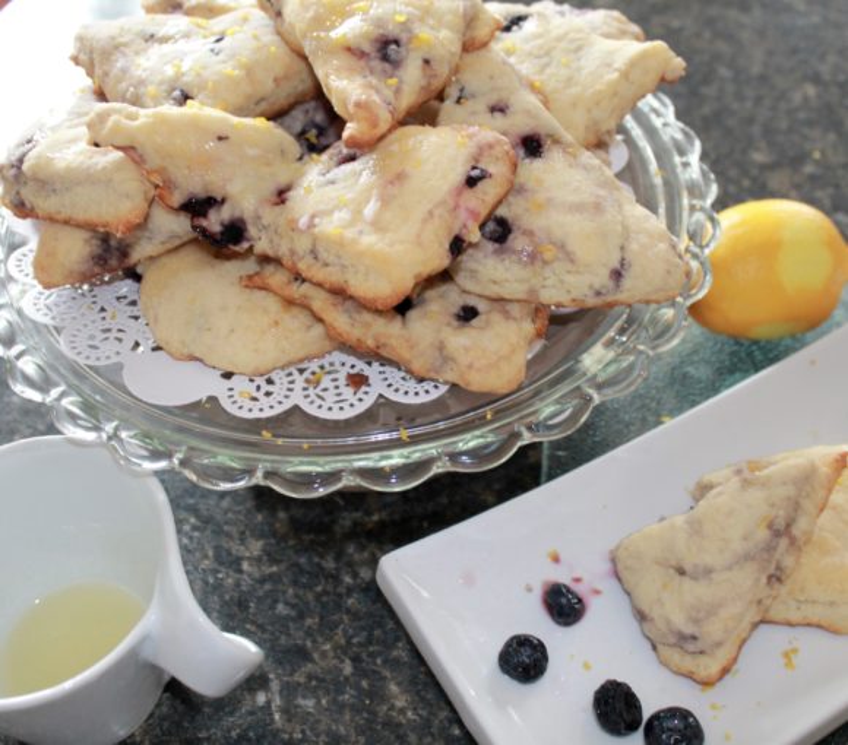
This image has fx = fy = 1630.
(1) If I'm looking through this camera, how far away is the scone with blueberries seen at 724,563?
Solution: about 0.574 m
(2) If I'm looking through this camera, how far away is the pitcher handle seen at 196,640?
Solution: about 0.511 m
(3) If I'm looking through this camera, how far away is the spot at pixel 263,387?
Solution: about 0.574 m
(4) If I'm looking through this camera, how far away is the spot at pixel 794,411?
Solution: about 0.638 m
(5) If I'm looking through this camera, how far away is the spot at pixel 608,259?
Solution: about 0.559 m
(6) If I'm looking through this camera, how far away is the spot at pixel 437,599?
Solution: about 0.583 m
